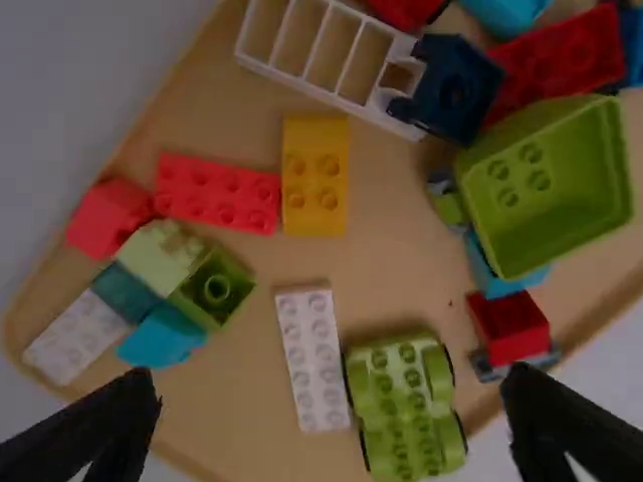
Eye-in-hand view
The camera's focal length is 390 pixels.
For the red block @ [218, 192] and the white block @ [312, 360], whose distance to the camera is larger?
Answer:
The white block.
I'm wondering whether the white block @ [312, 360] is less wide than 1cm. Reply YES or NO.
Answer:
NO.
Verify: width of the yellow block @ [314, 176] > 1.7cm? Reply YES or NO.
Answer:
YES.
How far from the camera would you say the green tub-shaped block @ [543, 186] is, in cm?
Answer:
17.6cm.
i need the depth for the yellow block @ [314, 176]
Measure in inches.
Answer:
7.5in.
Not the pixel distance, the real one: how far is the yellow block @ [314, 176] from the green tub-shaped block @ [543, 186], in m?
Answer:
0.105m.
